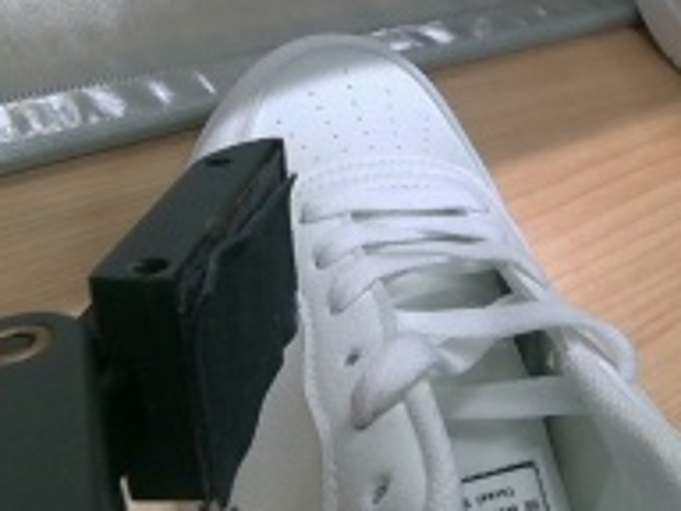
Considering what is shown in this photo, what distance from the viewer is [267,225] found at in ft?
0.311

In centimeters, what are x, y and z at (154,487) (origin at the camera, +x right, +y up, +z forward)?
(-1.8, -2.3, 8.3)

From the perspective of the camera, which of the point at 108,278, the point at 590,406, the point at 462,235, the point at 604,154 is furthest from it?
the point at 604,154

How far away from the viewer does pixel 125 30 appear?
11.94 inches

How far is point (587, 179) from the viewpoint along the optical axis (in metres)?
0.309

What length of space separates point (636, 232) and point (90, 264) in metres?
0.200

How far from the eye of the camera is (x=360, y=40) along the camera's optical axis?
9.80 inches

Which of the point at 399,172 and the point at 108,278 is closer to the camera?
the point at 108,278

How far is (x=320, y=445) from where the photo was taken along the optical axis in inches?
5.59

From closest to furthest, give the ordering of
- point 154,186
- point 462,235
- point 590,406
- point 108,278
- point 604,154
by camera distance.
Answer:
point 108,278 → point 590,406 → point 462,235 → point 154,186 → point 604,154

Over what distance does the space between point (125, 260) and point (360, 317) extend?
3.31 inches

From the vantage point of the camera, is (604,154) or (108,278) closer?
(108,278)

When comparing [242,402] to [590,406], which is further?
[590,406]

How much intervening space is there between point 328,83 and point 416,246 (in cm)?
7.7

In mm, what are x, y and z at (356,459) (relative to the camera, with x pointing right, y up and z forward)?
(3, -34, 132)

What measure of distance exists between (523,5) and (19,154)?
0.775 ft

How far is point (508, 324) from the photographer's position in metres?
0.155

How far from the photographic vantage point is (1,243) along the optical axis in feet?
0.818

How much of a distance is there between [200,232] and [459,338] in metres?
0.087

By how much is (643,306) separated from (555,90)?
11.4cm

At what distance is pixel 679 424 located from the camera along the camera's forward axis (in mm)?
251

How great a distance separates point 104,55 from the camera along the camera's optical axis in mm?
294

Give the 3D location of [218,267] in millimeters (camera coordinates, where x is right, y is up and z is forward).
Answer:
(-12, -1, 82)
